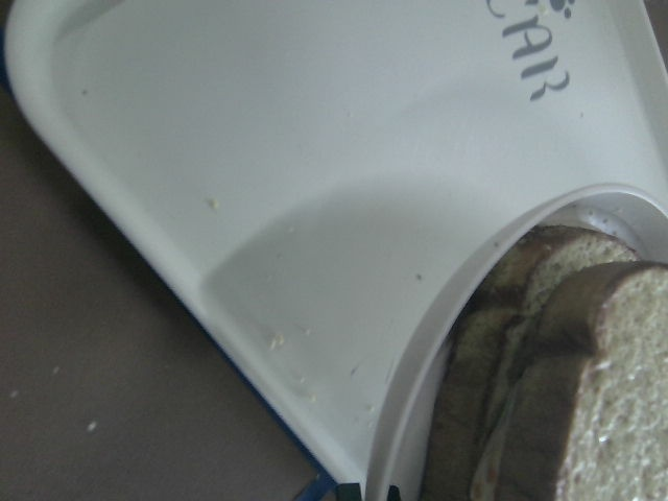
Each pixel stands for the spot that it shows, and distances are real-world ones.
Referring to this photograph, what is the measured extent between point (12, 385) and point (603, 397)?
0.563 feet

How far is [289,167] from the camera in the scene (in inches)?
7.16

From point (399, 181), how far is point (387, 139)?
0.018m

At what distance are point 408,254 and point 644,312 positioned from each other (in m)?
0.094

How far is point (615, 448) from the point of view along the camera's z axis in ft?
0.413

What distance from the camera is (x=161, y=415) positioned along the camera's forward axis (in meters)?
0.171

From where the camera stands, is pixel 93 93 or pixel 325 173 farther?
pixel 325 173

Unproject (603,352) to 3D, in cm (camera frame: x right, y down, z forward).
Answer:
(7.0, 2.6, 12.7)

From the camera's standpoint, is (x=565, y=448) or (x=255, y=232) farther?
(x=255, y=232)

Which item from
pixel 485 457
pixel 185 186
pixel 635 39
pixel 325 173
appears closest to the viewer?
pixel 485 457

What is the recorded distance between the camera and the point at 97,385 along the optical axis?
161 mm

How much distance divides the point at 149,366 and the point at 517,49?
210 mm

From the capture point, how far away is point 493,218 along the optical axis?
0.230m

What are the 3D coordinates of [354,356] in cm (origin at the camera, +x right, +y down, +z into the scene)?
(0.8, 4.3, 20.2)

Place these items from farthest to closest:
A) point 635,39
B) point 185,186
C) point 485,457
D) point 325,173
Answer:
point 635,39 > point 325,173 > point 185,186 > point 485,457

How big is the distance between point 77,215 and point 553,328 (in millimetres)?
148

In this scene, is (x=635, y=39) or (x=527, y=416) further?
(x=635, y=39)

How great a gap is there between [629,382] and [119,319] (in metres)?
0.155

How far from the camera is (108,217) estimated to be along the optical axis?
0.158 m

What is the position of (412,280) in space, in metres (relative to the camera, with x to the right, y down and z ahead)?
(0.034, 0.012, 0.213)

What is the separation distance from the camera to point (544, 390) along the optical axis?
12.9 centimetres

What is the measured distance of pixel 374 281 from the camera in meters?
0.203

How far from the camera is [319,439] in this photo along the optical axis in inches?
7.52
